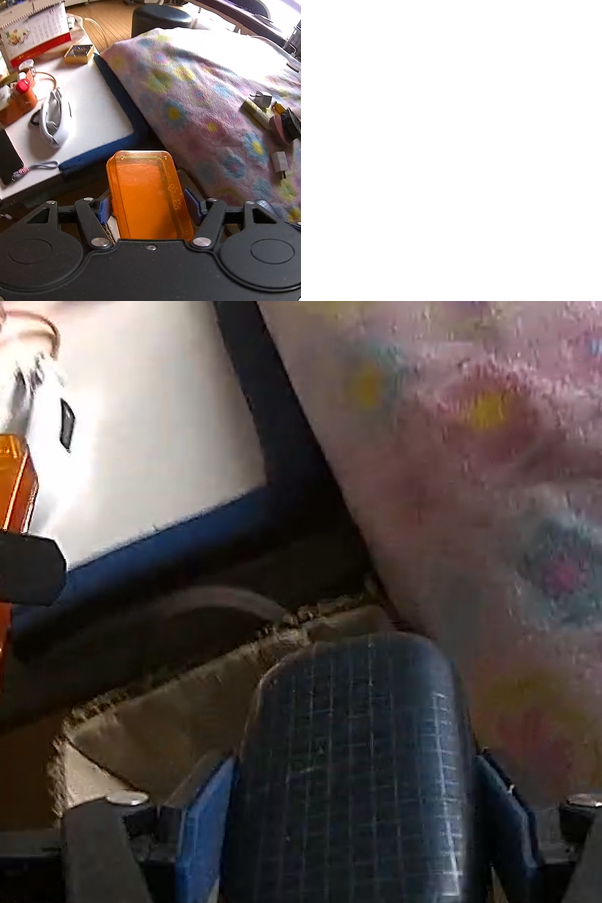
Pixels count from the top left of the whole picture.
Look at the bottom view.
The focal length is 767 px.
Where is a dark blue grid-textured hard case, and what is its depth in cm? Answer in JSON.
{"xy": [356, 784], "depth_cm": 11.1}
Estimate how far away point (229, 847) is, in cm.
10.7
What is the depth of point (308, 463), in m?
0.451
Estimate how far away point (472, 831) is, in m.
0.105
